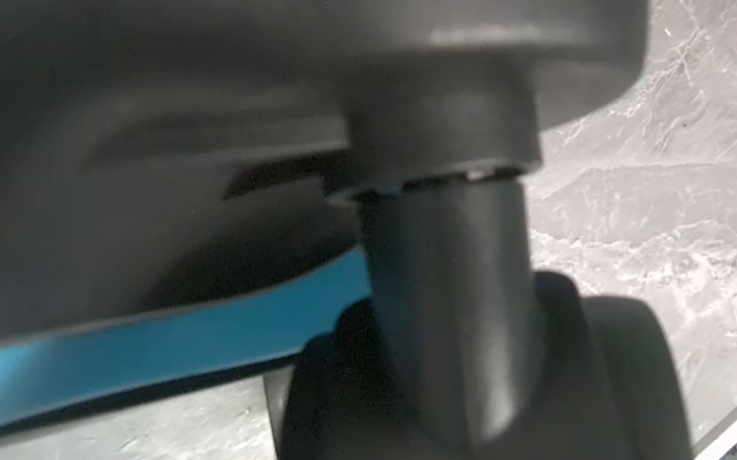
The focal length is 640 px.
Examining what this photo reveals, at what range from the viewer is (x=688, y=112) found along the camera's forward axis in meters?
0.300

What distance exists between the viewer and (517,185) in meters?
0.054

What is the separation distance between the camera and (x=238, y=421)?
10.44 inches

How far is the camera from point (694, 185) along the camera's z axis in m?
0.301

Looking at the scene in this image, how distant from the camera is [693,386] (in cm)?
30.3

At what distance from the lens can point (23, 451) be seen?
0.254m

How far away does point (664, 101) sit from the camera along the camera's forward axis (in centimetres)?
29.8

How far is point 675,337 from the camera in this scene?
0.300m
